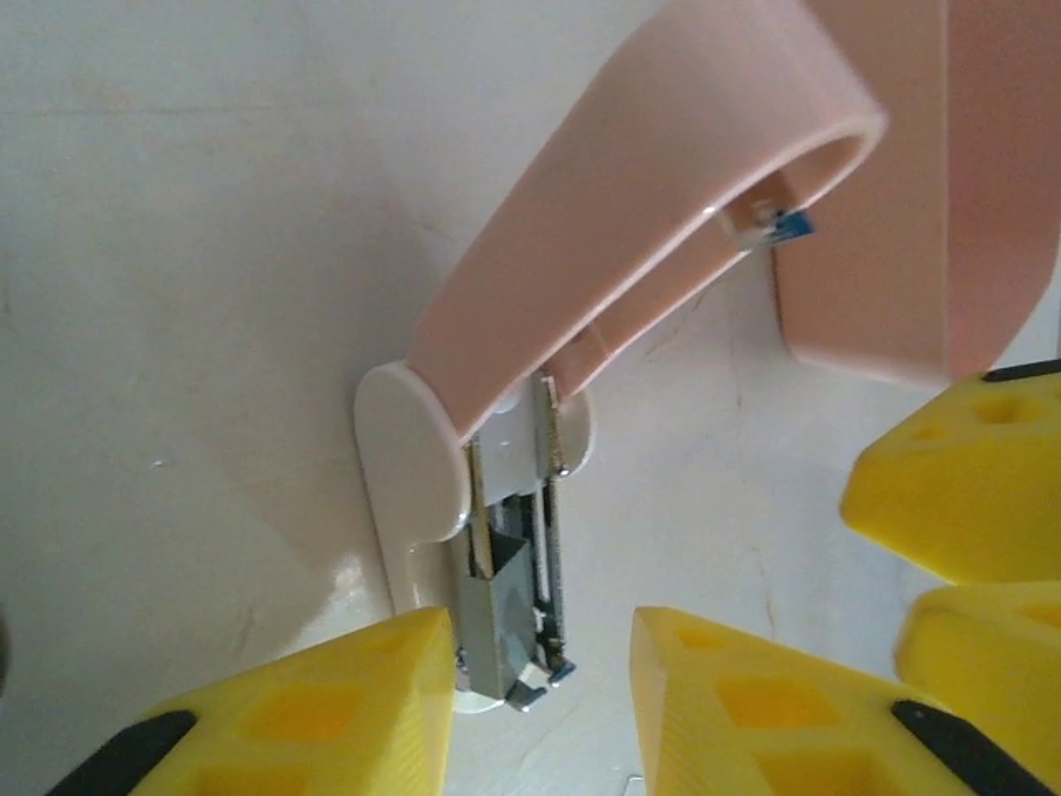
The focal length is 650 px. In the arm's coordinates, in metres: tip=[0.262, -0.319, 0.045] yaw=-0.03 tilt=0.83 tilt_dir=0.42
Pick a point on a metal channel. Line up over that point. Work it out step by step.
Metal channel: at (503, 581)
Where the gripper would land: (501, 620)
Error right in the picture ≈ 0.000 m
Error up in the picture ≈ 0.006 m
Picture right, in the arm's axes = (cos(yaw), sin(yaw)) = (cos(-0.03), sin(-0.03)) = (1.000, -0.030)
Picture up, in the arm's axes = (-sin(yaw), cos(yaw)) = (0.030, 1.000)
Move = error right * picture right + error up * picture up = 0.000 * (1.000, -0.030) + 0.006 * (0.030, 1.000) = (0.000, 0.006) m
Target = tip + move = (0.262, -0.319) + (0.000, 0.006) = (0.262, -0.313) m
Length of the move = sqrt(0.000^2 + 0.006^2) = 0.006 m
Lined up before moving (within 0.02 m)? 0.006 < 0.02, so yes
